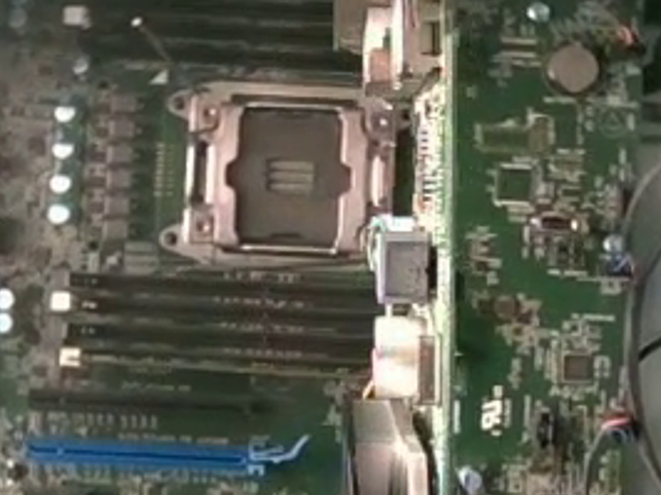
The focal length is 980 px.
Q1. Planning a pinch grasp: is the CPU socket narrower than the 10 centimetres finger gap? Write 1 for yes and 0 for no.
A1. 1

